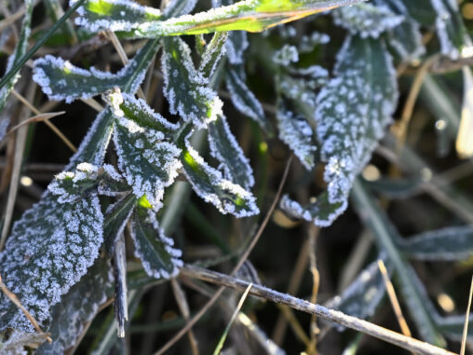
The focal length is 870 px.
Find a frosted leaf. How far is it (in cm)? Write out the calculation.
Position in the image: (351, 121)
Endpoints: (323, 224), (373, 41)
Apparent span = sqrt((373 - 323)^2 + (224 - 41)^2) = 190 px
Real span ≈ 4.2 cm
Depth = focal length * real span / apparent span = 870 * 4.2 / 190 = 19.2 cm
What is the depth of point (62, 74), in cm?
17.2
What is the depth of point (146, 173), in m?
0.163
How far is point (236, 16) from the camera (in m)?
0.160
